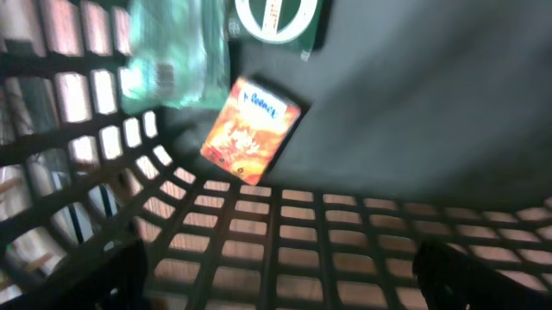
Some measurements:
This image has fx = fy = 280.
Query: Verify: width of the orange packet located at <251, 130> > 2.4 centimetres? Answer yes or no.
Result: yes
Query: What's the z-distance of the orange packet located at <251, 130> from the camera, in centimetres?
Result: 21.6 centimetres
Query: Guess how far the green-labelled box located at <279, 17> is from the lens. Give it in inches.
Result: 7.5 inches
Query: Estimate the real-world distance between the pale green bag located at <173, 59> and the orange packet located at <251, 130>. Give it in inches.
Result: 2.9 inches
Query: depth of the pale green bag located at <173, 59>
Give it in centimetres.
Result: 18.6 centimetres
